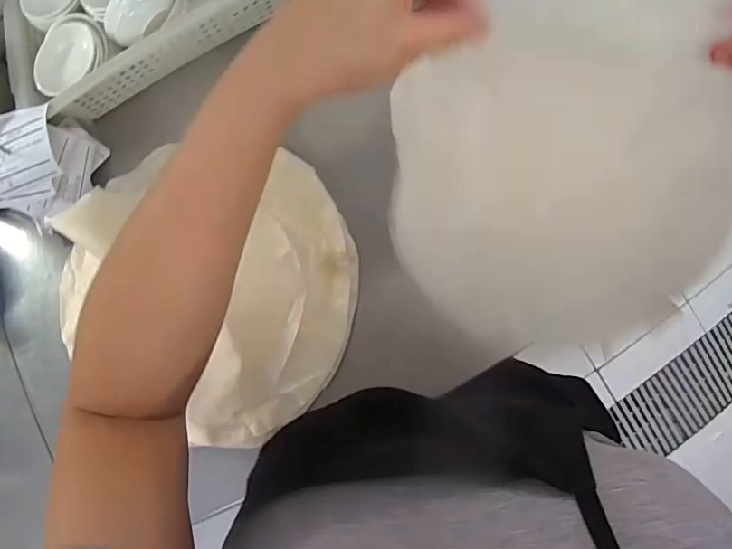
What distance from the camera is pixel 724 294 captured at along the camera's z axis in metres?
1.272

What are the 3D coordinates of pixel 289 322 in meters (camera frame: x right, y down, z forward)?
(-0.060, 0.038, 0.435)

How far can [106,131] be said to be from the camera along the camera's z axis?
0.543 m

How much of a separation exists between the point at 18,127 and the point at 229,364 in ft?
0.931

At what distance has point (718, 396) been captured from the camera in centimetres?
123.3

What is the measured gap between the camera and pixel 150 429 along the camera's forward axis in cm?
26.7

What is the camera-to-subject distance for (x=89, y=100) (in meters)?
0.470

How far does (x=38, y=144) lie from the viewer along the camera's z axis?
1.387 ft

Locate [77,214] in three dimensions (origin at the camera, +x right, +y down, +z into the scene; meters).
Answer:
(-0.255, -0.044, 0.441)

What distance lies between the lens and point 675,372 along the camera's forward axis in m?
1.261

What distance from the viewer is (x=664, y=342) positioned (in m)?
1.274

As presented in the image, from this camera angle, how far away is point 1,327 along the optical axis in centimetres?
50.6

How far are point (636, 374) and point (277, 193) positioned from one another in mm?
1160

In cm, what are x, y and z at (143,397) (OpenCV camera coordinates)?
(-11.0, 6.3, 25.7)
